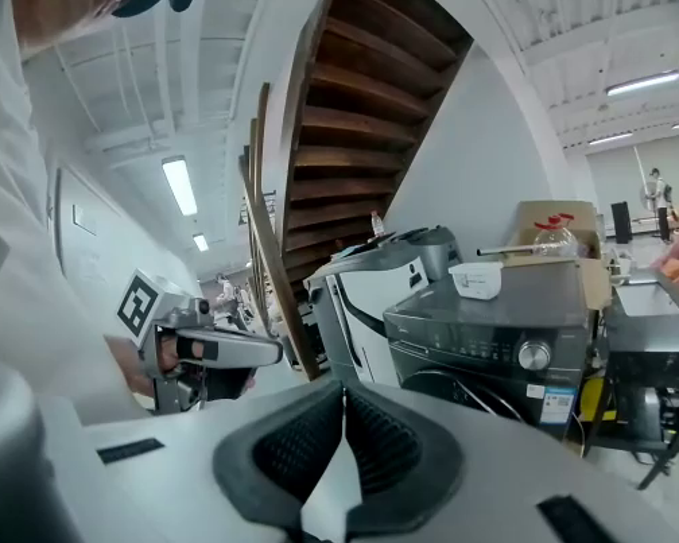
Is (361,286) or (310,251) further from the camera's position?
(310,251)

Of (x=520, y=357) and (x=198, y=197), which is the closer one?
(x=520, y=357)

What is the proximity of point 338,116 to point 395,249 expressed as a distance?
101.4 centimetres

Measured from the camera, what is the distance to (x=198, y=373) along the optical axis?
18.9 centimetres

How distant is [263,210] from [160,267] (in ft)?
6.215

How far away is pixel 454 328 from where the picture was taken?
452 mm

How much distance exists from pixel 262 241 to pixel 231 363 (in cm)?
180.2

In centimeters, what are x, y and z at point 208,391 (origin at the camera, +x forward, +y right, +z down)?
(19.6, -15.9, 14.0)

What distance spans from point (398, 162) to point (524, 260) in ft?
5.012

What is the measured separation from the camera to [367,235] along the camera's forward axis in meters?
2.485

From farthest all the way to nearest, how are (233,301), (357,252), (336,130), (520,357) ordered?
(233,301) > (336,130) > (357,252) > (520,357)

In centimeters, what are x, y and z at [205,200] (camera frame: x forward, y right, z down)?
(270.3, -201.6, -109.4)

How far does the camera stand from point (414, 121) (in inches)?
60.25

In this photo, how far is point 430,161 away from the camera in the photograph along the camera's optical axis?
166.9cm

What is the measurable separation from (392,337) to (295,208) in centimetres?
143.1

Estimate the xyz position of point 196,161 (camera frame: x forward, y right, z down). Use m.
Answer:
(1.829, -1.558, -1.217)

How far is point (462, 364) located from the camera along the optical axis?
443mm

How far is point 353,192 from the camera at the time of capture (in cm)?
180.6

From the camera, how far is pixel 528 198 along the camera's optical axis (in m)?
1.163

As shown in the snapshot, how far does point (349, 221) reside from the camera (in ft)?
7.618

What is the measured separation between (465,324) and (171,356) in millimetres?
543

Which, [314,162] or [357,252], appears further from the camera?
[314,162]

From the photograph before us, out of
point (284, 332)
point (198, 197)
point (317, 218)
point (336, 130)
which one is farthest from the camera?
point (198, 197)
